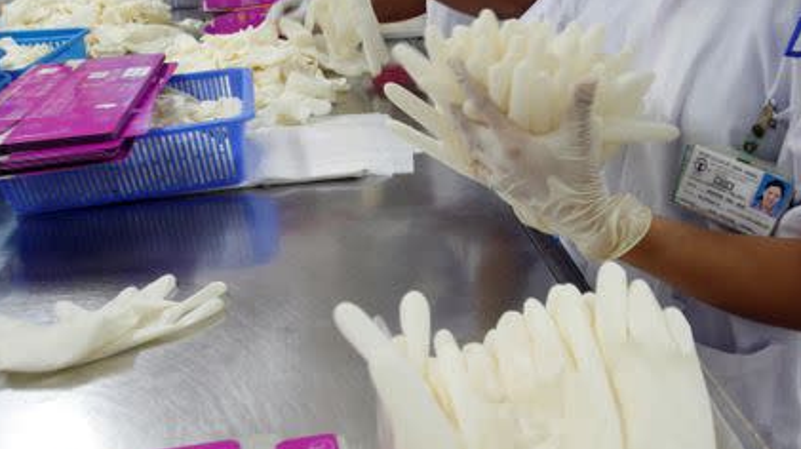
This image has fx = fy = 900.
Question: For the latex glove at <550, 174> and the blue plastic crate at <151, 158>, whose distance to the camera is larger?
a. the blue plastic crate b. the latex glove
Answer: a

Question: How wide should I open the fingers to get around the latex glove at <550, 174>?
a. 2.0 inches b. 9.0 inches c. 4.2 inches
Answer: c

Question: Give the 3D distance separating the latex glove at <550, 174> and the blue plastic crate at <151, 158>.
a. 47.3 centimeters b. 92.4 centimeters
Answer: a

